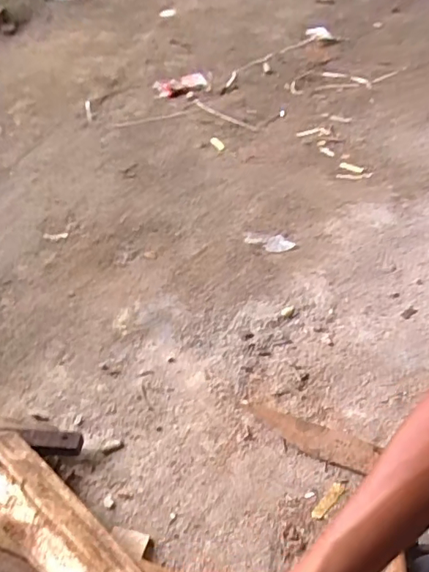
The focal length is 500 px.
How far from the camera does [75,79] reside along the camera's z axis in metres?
1.682

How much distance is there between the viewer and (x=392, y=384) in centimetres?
75.7

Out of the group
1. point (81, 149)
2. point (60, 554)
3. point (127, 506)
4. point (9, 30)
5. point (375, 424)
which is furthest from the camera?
point (9, 30)

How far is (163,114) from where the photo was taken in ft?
4.865

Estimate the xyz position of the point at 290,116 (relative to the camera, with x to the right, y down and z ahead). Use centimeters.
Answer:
(20.3, -41.9, 144.4)

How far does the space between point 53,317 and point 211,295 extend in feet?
0.916

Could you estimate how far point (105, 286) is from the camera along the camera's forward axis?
972 mm

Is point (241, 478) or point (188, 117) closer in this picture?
point (241, 478)

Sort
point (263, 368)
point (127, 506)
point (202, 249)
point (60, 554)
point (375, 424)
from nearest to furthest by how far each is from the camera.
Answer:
point (60, 554)
point (127, 506)
point (375, 424)
point (263, 368)
point (202, 249)

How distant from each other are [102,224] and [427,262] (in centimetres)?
66.3

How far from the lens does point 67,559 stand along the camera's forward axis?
484 millimetres

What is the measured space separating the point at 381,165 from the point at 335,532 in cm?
104.1

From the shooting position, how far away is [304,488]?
0.624 m

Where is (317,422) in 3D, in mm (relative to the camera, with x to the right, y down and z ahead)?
(153, 205, 713)

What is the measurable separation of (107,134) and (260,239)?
1.905 feet

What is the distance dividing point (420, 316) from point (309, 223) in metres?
0.323

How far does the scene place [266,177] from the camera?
1236mm

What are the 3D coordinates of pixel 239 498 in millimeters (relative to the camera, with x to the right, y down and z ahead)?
(33, 279, 616)

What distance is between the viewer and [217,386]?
76.9 centimetres

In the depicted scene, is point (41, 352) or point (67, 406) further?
point (41, 352)

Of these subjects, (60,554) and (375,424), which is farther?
(375,424)

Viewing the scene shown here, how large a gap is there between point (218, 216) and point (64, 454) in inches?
24.97

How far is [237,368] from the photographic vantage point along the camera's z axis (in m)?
0.804
